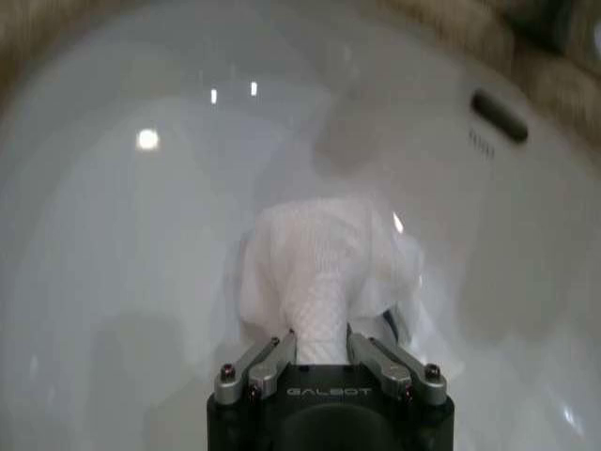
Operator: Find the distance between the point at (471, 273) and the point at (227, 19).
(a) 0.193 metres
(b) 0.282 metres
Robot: (b) 0.282 metres
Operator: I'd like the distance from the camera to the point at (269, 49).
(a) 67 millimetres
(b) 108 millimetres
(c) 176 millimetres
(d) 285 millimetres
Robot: (d) 285 millimetres
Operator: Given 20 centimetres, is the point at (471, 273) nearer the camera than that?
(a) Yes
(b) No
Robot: (b) No
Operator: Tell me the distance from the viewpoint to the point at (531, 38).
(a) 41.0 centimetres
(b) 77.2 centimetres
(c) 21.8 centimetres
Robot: (c) 21.8 centimetres
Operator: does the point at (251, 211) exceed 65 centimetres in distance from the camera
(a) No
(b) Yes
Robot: (a) No
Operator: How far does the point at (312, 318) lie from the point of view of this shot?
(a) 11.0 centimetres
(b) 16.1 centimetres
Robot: (b) 16.1 centimetres
